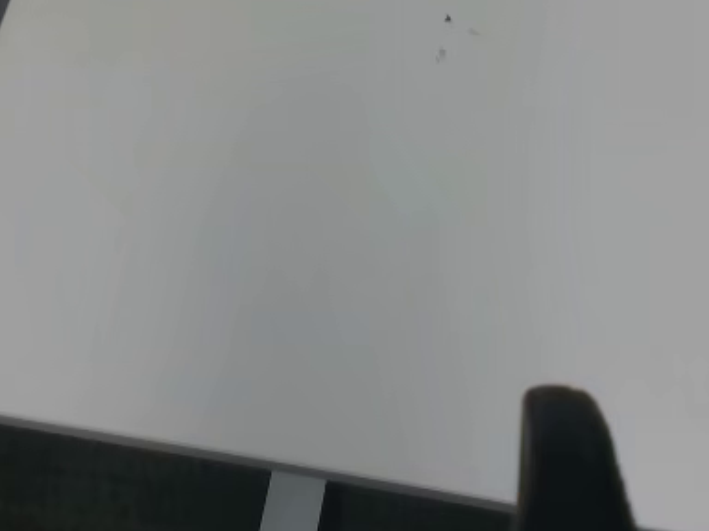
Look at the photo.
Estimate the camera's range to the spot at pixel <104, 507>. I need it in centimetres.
The spot at pixel <104, 507> sits about 139.6 centimetres away.
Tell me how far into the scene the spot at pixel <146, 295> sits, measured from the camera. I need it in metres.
Around 0.510 metres.
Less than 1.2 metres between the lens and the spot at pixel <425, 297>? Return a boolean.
true
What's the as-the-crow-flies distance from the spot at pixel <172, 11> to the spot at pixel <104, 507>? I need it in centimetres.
Approximately 94.9 centimetres.
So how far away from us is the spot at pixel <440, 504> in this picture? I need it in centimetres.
Close to 138.6 centimetres.
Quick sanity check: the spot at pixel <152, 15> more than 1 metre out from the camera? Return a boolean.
false
